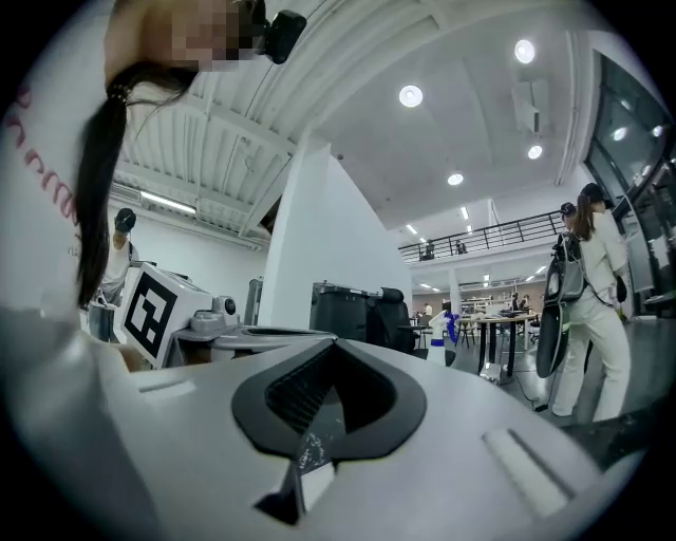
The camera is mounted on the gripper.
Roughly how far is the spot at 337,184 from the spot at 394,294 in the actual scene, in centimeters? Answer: 210.7 centimeters
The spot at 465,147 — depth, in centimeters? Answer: 341.4 centimeters
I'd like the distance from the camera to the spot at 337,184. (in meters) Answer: 2.636 meters
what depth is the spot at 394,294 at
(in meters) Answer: 1.667 meters
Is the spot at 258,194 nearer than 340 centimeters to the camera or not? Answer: yes
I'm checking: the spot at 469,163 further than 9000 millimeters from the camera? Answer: no
